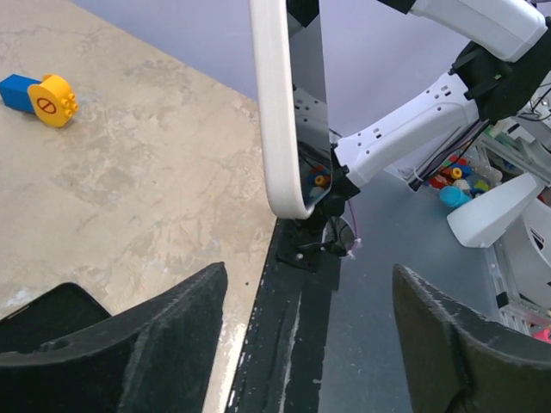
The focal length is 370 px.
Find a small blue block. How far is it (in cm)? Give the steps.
Position in the image: (15, 85)
Edge pixels: (13, 108), (20, 76)
Apparent size = √((20 - 13)² + (108 - 76)²) = 33 px
True size ≈ 4.3 cm
Depth = focal length × true size / apparent size = 370 × 4.3 / 33 = 48.2 cm
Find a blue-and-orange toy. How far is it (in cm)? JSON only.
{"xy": [45, 98], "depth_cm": 47.6}
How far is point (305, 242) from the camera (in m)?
0.604
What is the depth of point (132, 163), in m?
0.538
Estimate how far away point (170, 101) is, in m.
0.656
